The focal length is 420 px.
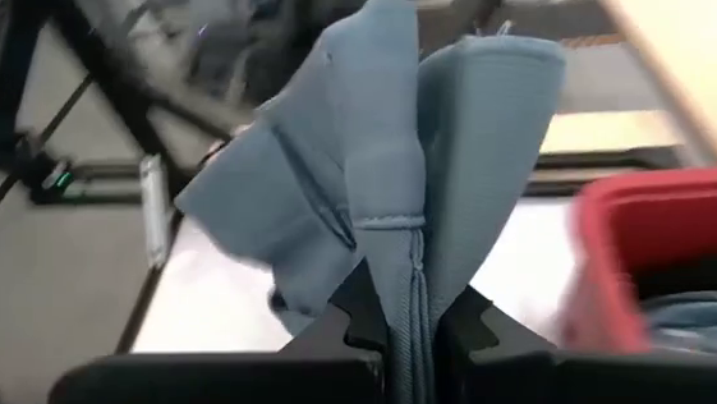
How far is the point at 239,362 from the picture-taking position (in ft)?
0.113

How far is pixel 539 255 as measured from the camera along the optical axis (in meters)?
0.545

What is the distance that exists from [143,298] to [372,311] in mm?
592

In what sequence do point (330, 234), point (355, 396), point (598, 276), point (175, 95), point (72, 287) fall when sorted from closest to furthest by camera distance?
point (355, 396), point (330, 234), point (598, 276), point (175, 95), point (72, 287)

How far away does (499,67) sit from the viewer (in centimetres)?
7.6

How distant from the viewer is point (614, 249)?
1.231 feet

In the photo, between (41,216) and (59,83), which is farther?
(59,83)

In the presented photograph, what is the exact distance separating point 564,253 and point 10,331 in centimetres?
175.2

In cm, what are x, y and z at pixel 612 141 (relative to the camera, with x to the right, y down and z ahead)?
(39.5, -9.4, 63.7)

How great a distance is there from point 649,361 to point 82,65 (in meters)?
0.558

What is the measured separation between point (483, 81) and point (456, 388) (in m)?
0.053

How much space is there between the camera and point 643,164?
0.609 metres

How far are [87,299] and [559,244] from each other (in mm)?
1569

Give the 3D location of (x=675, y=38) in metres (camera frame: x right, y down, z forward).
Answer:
(0.591, -0.304, 0.762)

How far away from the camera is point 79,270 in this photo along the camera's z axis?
1553 mm

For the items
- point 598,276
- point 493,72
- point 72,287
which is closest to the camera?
point 493,72

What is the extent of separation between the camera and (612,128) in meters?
0.656

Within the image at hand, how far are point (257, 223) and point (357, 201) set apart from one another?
3.17 inches

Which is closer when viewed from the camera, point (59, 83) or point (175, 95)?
point (175, 95)

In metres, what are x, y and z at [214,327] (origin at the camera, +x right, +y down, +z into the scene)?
(-0.187, 0.163, 0.533)

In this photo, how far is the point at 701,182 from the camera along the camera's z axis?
32.7cm

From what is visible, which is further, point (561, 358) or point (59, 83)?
point (59, 83)

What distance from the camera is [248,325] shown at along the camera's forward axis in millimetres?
530
